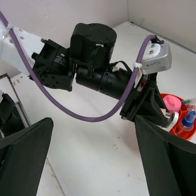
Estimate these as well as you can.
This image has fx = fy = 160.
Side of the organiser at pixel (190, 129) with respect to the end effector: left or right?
right
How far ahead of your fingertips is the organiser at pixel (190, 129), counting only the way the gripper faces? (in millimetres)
~95 millimetres
